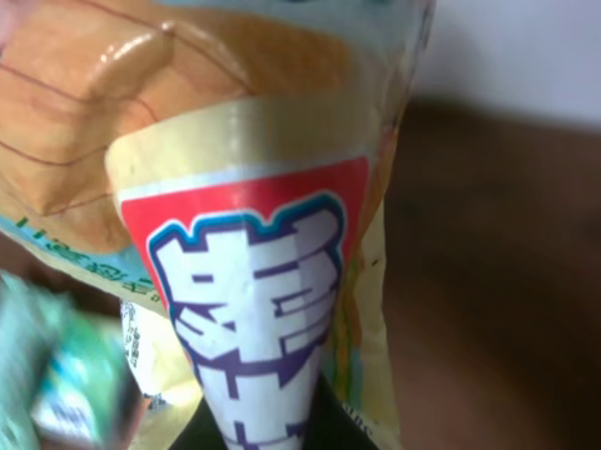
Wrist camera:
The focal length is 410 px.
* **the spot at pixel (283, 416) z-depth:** 6 cm
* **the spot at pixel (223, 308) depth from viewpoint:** 6 cm
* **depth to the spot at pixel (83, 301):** 30 cm
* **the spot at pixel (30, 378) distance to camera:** 25 cm
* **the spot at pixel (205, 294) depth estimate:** 6 cm
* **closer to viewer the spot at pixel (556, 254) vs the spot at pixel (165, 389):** the spot at pixel (165, 389)
